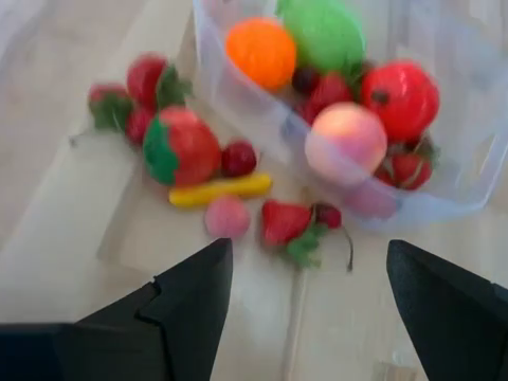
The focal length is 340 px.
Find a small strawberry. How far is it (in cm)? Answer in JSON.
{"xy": [142, 116], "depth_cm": 21.0}
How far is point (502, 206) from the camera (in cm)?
29.4
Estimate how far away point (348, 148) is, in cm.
21.4
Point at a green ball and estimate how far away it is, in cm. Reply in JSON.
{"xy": [321, 24], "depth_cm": 25.0}
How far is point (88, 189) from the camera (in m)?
0.204
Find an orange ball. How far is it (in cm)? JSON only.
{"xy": [259, 41], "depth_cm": 23.2}
